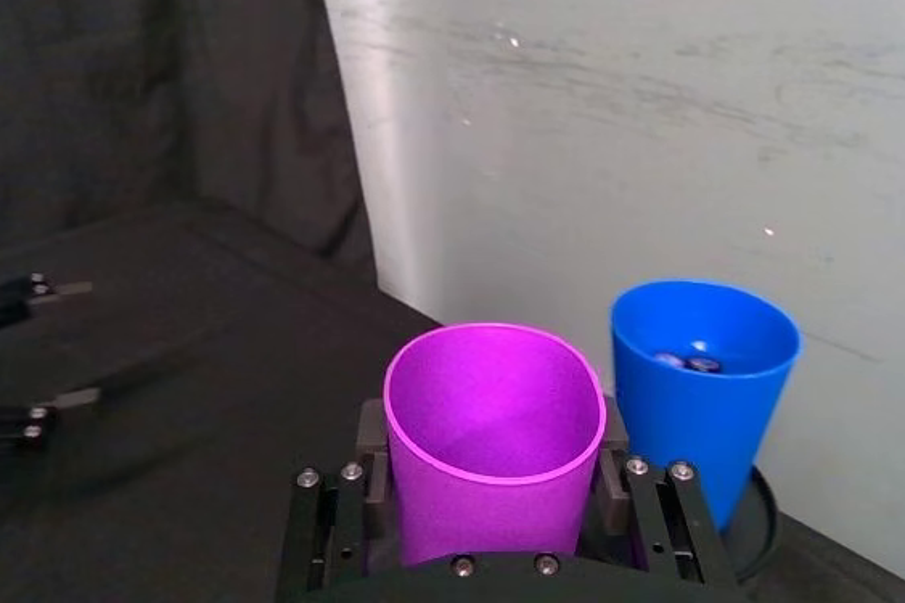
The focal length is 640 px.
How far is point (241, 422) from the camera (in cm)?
43.7
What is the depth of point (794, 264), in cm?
56.9
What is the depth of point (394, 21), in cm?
88.7
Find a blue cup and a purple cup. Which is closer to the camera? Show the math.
Blue cup: pixel (700, 386), depth ≈ 19.7 cm
Purple cup: pixel (492, 434), depth ≈ 17.5 cm
Compare the depths: 17.5 < 19.7
Closer: purple cup
